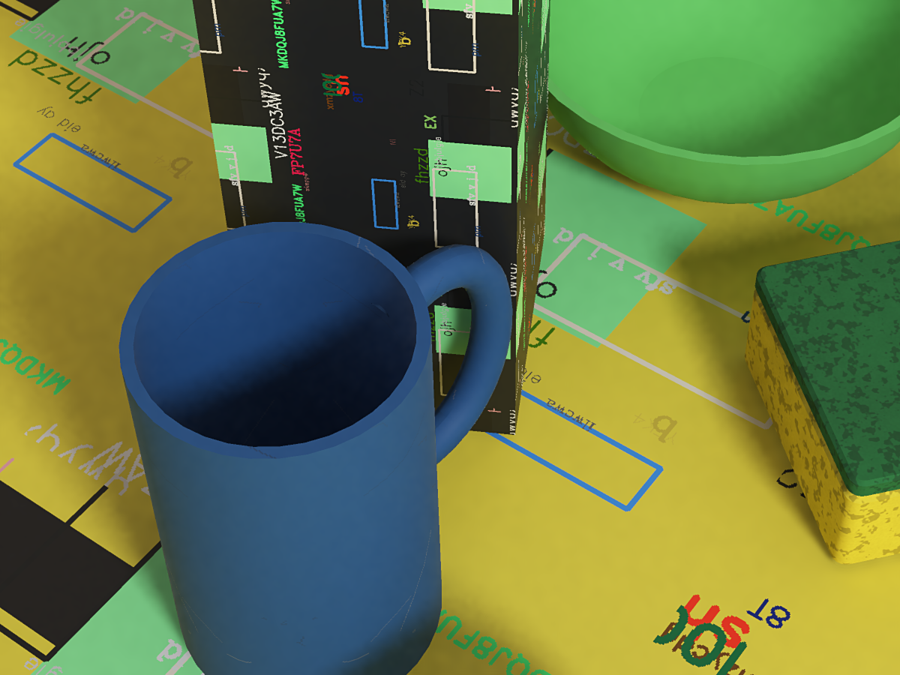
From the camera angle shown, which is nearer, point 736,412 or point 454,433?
point 454,433

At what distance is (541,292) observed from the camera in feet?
1.821

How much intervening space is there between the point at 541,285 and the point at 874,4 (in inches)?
5.47

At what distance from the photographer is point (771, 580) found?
491 mm

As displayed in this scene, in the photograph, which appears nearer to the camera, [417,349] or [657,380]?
[417,349]

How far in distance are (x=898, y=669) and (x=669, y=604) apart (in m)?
0.057

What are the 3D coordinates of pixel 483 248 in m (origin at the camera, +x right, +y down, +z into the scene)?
(0.008, -0.021, 0.468)

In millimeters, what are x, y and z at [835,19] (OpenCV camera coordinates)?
(118, -97, 605)

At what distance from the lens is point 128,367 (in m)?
0.409

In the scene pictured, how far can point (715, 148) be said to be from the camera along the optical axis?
1.921 ft

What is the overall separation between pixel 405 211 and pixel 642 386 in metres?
0.103

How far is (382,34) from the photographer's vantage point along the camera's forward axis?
422 millimetres

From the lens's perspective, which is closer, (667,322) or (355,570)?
(355,570)

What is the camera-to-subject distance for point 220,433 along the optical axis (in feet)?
1.560

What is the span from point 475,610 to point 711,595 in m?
0.059

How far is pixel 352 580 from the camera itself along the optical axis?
1.417 ft

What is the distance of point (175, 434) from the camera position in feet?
1.303

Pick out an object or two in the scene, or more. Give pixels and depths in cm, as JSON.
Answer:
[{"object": "mug", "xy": [292, 373], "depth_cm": 47.0}]
